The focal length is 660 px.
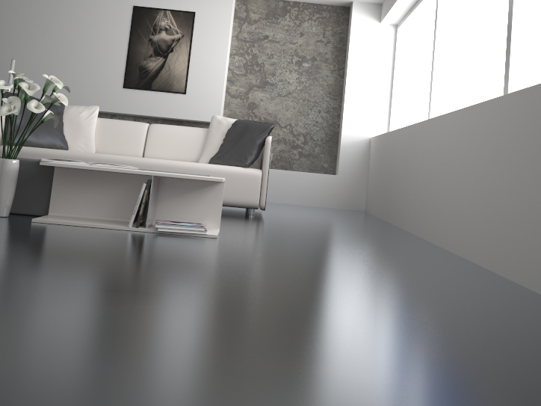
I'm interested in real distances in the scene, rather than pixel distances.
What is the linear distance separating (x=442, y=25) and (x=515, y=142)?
9.66 feet

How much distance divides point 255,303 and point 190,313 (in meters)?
0.27

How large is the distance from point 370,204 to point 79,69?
3.75m

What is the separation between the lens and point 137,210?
11.9 ft

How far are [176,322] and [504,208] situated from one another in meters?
1.98

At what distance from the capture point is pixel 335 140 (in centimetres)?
806

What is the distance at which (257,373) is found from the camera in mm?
1355

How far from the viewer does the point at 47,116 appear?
3.66 metres

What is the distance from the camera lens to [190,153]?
5.96 meters

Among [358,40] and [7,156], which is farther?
[358,40]

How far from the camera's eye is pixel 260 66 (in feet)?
26.3

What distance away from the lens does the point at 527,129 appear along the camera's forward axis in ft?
9.45

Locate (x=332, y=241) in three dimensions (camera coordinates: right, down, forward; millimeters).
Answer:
(376, 223, 4023)

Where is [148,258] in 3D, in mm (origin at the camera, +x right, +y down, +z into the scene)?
(-480, 211, 2693)

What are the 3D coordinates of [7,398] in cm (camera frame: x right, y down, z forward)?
(-41, 30, 112)

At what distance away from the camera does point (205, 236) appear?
3.60m

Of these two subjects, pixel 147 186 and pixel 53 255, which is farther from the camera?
pixel 147 186

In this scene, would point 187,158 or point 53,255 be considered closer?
point 53,255

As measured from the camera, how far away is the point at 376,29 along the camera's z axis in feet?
25.3

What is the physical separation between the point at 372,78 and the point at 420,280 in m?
5.31

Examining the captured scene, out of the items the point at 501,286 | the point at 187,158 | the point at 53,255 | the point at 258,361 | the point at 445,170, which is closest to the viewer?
the point at 258,361

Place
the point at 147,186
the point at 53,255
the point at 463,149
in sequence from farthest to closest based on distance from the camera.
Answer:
the point at 463,149 → the point at 147,186 → the point at 53,255

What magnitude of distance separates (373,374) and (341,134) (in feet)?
21.4
